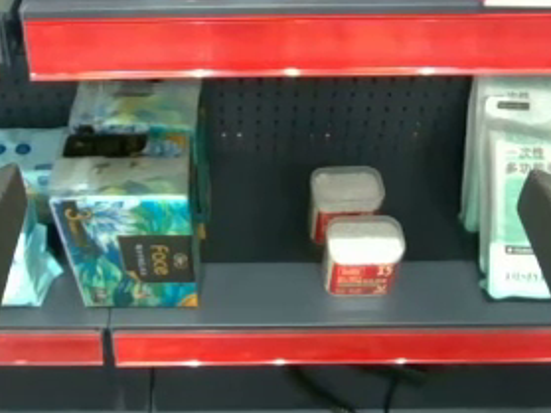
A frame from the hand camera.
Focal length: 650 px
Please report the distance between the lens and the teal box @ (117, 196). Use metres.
0.594 m

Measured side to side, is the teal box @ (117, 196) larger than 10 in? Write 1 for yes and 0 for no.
0

